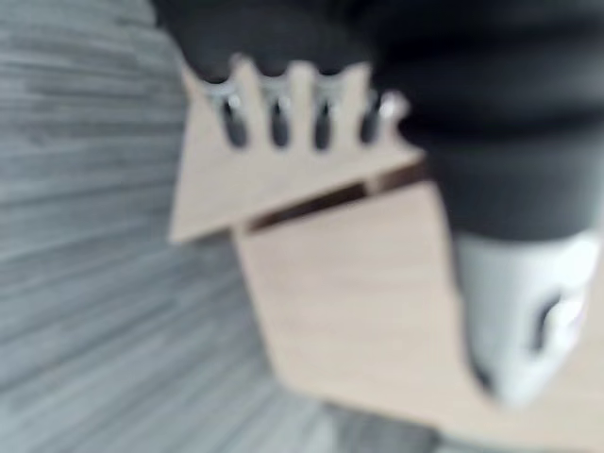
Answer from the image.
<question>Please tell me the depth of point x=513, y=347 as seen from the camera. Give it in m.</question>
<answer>0.131 meters</answer>
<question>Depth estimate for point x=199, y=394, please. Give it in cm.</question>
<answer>71.1 centimeters</answer>
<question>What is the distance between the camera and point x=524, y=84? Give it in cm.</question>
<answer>6.6 centimeters</answer>
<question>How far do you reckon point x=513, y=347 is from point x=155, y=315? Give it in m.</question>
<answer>0.671 meters</answer>
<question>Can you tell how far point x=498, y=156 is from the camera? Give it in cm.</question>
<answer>7.8 centimeters</answer>
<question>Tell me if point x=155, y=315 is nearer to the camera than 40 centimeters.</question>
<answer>No</answer>
